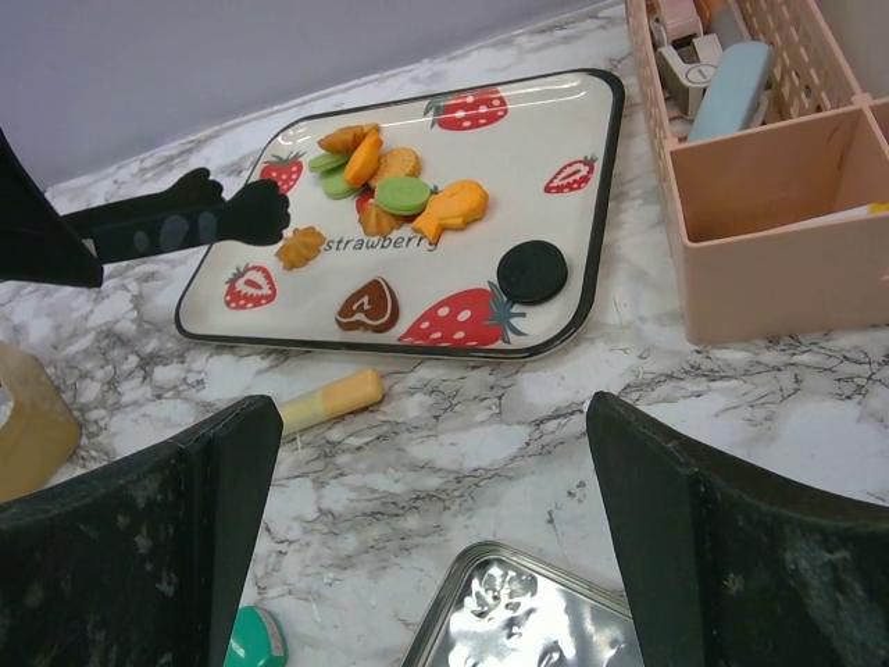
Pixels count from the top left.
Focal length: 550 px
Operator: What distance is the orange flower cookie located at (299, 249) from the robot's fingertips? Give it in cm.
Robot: 34.6
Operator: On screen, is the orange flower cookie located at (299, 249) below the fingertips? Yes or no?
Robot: no
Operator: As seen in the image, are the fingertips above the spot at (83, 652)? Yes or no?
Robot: yes
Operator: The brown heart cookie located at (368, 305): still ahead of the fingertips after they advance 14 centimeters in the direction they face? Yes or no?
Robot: yes
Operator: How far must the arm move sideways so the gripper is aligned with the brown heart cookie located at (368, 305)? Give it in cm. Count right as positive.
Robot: -5.1
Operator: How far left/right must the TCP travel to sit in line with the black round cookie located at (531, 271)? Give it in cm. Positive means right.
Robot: +6.0
